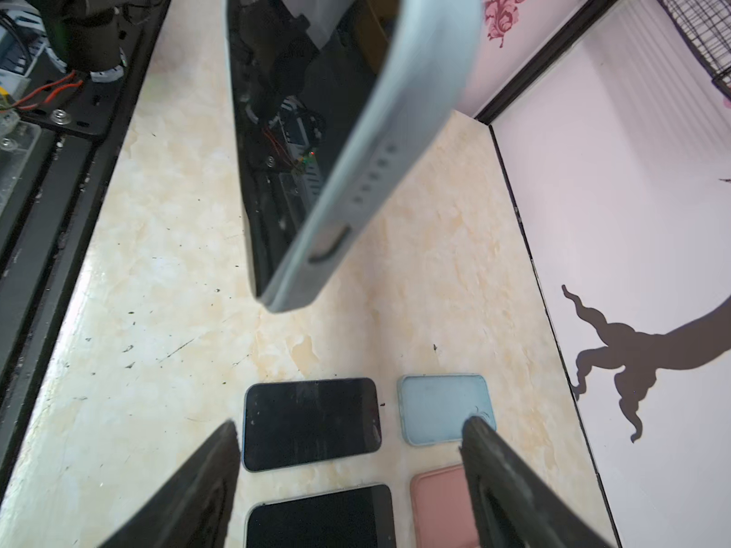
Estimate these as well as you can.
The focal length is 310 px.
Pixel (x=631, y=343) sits twenty-one inches from the camera.
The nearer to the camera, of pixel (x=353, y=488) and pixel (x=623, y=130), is pixel (x=353, y=488).
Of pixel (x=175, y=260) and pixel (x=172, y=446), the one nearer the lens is pixel (x=172, y=446).
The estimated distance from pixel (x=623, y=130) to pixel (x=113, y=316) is thirty-two inches.
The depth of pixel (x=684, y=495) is nineteen inches.
